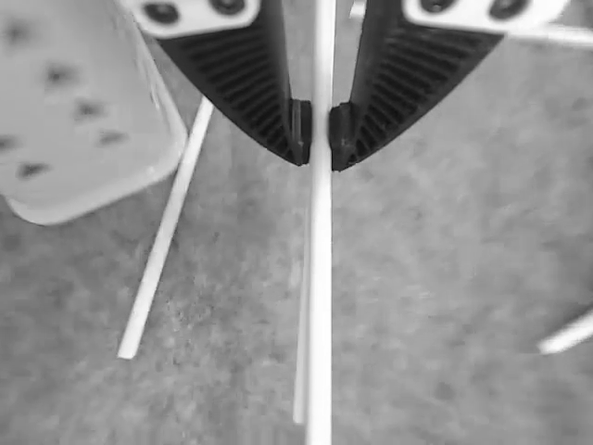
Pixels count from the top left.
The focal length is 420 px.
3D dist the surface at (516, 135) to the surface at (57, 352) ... 7.9 inches
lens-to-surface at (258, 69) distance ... 3.6 inches
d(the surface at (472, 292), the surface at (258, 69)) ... 4.5 inches
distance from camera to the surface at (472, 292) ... 6.2 inches
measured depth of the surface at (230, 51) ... 3.4 inches
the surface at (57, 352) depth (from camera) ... 6.0 inches
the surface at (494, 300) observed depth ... 6.2 inches
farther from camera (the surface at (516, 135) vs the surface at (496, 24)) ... the surface at (516, 135)
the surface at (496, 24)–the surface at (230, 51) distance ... 2.0 inches
